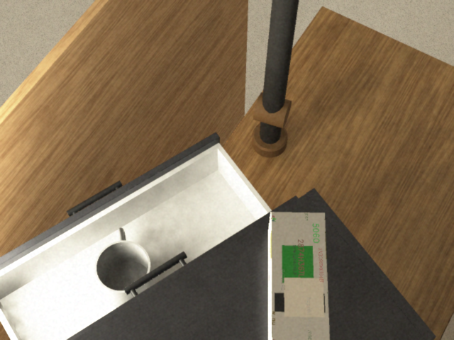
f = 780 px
Comparing how far pixel (237, 298) and pixel (140, 188) are from the camera, the nearer is pixel (237, 298).
The estimated distance from the mug at pixel (121, 268) to pixel (284, 105) is 0.5 m.
Pixel (67, 207) sits 1.6 m from the camera.
The mug at pixel (121, 268) is at a depth of 1.3 m.
As the crow flies, pixel (176, 309) to pixel (281, 139) is 0.7 m.
In this image, the depth of pixel (176, 309) is roughly 1.0 m.
Seen from the camera, of pixel (248, 237) and pixel (284, 105) the further one is pixel (284, 105).
Measured from the camera, pixel (281, 139) is 1.7 m away.
